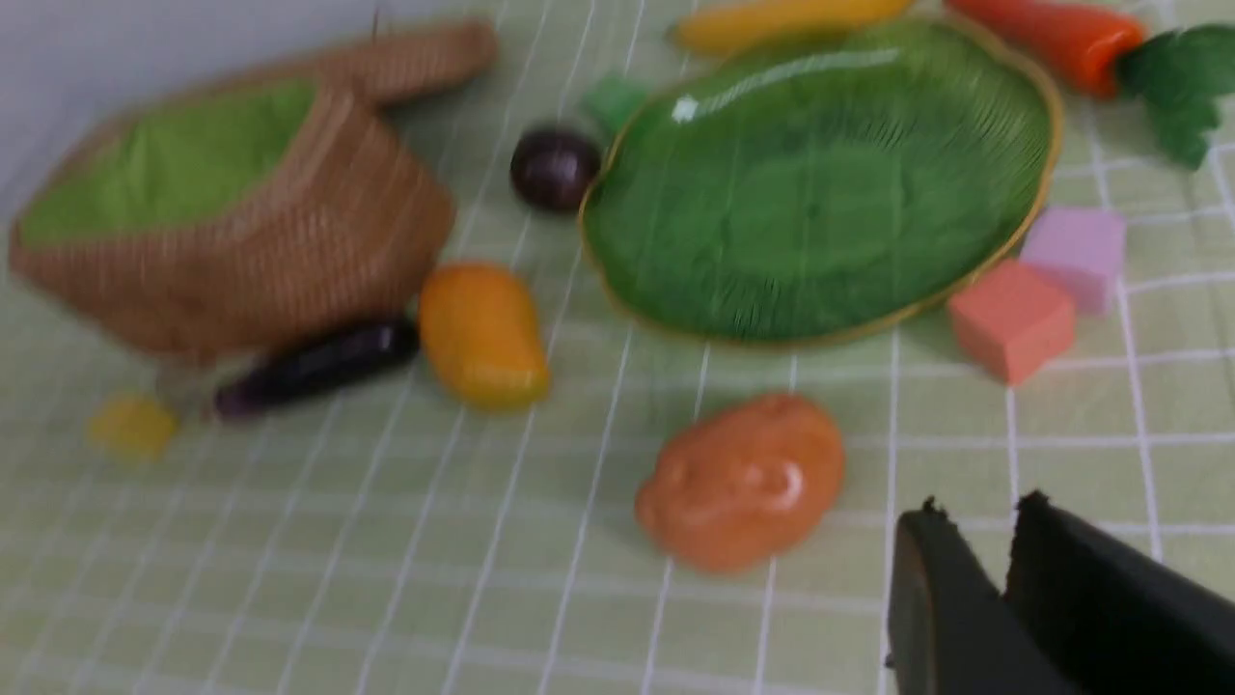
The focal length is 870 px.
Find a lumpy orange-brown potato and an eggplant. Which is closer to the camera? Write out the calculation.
Lumpy orange-brown potato: pixel (739, 490), depth ≈ 34.4 cm
Eggplant: pixel (367, 348), depth ≈ 48.3 cm
Compare the depths: 34.4 < 48.3
Answer: lumpy orange-brown potato
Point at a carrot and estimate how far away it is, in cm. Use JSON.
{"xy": [1078, 37], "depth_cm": 41.8}
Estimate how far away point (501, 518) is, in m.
0.427
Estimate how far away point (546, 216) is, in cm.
52.8
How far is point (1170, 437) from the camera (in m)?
0.342
